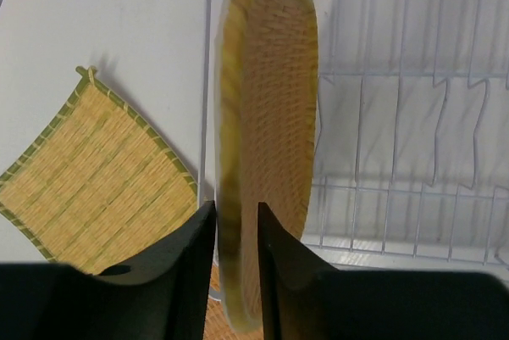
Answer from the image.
My fingers vs the fringed square plate at 90,182: how far apart, left to right?
[a] 18 cm left
[b] 18 cm right
[a]
How far forward until the jaws are level with the fringed square plate at 90,182?
[a] 15 cm
[b] 7 cm
[a]
